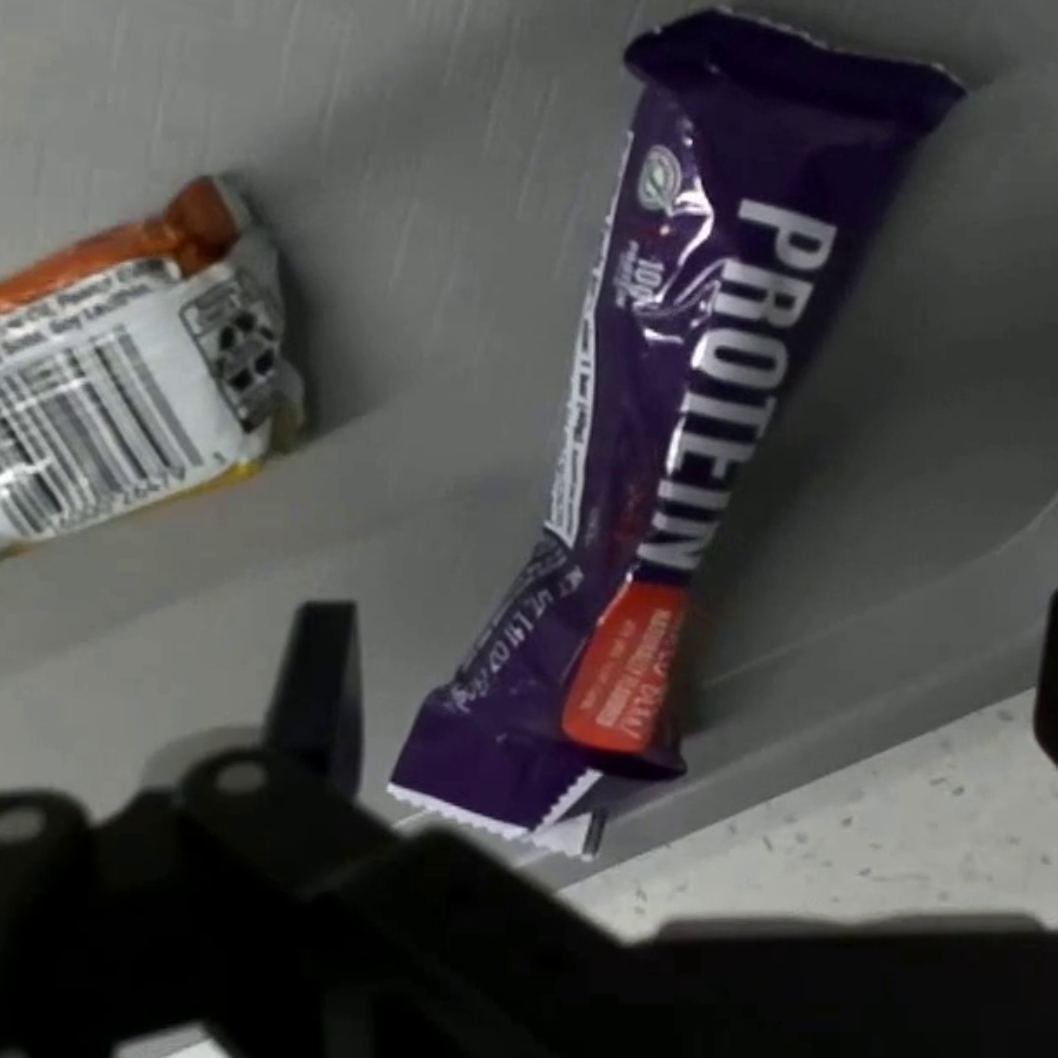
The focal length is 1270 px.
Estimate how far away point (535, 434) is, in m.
0.223
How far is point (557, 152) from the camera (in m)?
0.199
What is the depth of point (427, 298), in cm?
21.1
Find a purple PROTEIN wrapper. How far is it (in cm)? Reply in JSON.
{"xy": [778, 127], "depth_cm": 18.3}
